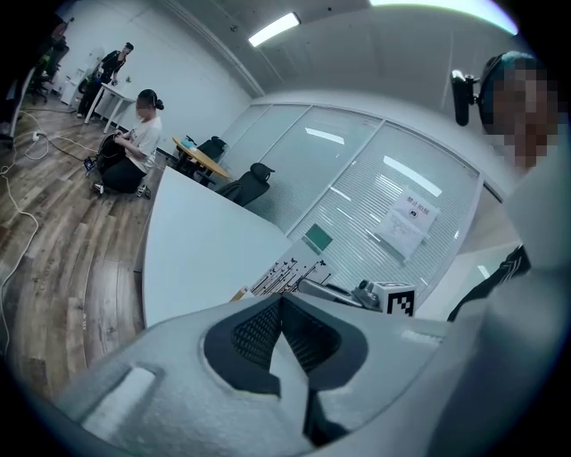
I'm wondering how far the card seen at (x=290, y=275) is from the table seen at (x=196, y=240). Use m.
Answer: Roughly 0.28m.
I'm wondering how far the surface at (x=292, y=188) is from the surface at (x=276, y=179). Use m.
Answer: Roughly 0.29m.
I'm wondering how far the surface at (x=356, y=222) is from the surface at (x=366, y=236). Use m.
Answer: Roughly 0.13m.
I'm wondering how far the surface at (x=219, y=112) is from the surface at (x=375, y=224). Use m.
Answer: Roughly 4.40m.
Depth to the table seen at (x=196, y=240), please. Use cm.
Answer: Approximately 34cm.
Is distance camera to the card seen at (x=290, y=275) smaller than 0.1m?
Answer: No.
